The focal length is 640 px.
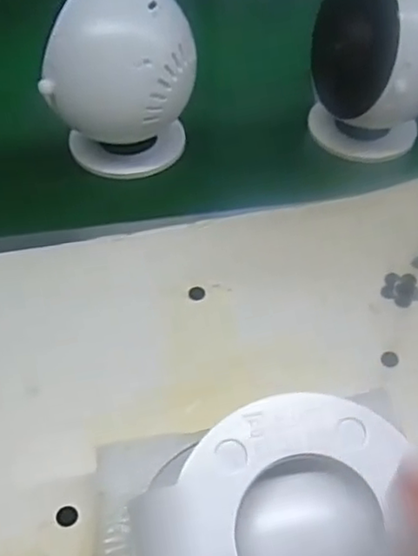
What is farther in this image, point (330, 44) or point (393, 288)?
point (330, 44)

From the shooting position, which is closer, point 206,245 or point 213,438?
point 213,438

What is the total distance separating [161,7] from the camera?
16.82 inches

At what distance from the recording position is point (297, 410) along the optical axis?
0.656ft

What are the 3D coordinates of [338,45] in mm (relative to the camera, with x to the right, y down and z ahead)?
(93, -164, 467)

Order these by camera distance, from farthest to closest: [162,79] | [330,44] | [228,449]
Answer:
[330,44] > [162,79] > [228,449]

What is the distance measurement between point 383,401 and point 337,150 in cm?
26.0

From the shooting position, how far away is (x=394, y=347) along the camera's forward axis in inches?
14.73

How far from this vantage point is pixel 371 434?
19.8 cm

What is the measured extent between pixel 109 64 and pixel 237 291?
0.162 meters

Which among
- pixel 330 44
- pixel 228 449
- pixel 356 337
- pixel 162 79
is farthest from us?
pixel 330 44

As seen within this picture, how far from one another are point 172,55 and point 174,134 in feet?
0.296

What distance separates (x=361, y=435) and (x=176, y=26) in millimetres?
325

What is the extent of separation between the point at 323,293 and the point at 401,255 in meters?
0.064

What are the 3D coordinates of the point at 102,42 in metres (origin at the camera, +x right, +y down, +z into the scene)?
(-0.063, -0.141, 0.414)

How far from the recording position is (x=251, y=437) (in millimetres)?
195

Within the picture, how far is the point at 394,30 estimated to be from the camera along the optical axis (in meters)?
0.418

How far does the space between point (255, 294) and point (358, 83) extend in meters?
0.171

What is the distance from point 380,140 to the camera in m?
0.514

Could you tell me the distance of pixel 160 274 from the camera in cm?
41.1

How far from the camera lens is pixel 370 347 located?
37.4cm

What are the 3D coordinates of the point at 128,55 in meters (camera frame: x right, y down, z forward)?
(-0.049, -0.136, 0.418)

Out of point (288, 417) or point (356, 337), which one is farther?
point (356, 337)
